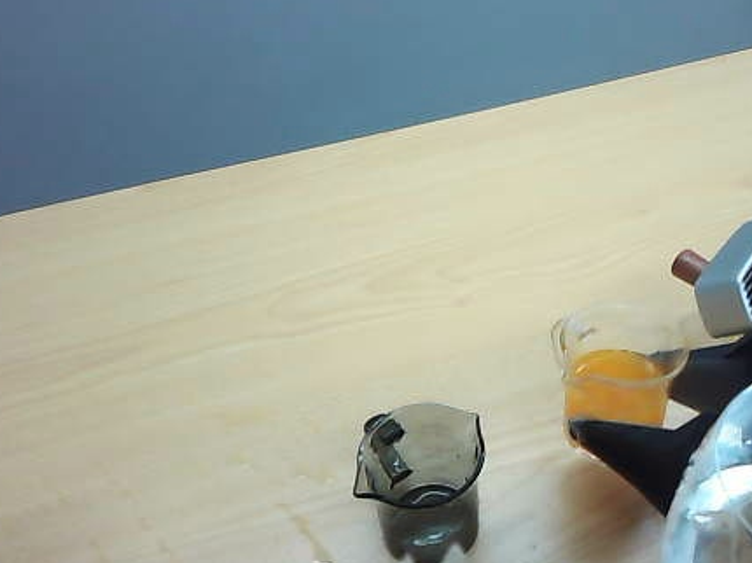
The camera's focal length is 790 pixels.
### width check, the orange juice at column 619, row 385 vs 10 cm: is it wider
Return a boolean.
False

